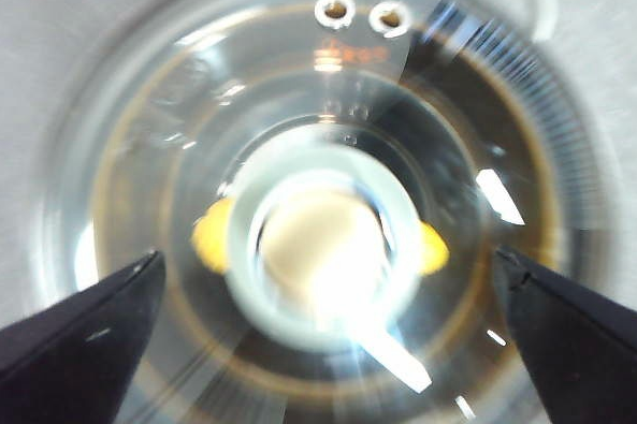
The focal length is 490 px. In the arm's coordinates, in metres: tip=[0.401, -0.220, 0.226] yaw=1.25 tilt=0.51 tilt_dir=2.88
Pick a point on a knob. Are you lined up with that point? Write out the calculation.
Knob: at (323, 253)
Where the gripper would land: (332, 262)
Offset right in the image ≈ -0.003 m
Offset up in the image ≈ 0.003 m
Image right, in the arm's axes = (cos(yaw), sin(yaw)) = (cos(1.25), sin(1.25)) = (0.315, 0.949)
Image up, in the arm's axes = (-sin(yaw), cos(yaw)) = (-0.949, 0.315)
Move = offset right * image right + offset up * image up = -0.003 * (0.315, 0.949) + 0.003 * (-0.949, 0.315) = (-0.004, -0.002) m
Target = tip + move = (0.401, -0.220) + (-0.004, -0.002) = (0.397, -0.222) m
Distance to move = sqrt((-0.004)^2 + (-0.002)^2) = 0.004 m
Lined up (within 0.02 m)? 0.004 < 0.02, so yes
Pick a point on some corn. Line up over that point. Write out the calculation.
Corn: at (210, 235)
Where the gripper would land: (332, 262)
Offset right in the image ≈ -0.070 m
Offset up in the image ≈ 0.010 m
Image right, in the arm's axes = (cos(yaw), sin(yaw)) = (cos(1.25), sin(1.25)) = (0.315, 0.949)
Image up, in the arm's axes = (-sin(yaw), cos(yaw)) = (-0.949, 0.315)
Move = offset right * image right + offset up * image up = -0.070 * (0.315, 0.949) + 0.010 * (-0.949, 0.315) = (-0.032, -0.063) m
Target = tip + move = (0.401, -0.220) + (-0.032, -0.063) = (0.369, -0.283) m
Distance to move = sqrt((-0.032)^2 + (-0.063)^2) = 0.071 m
Already lined up (within 0.02 m)? 0.071 >= 0.02, so no
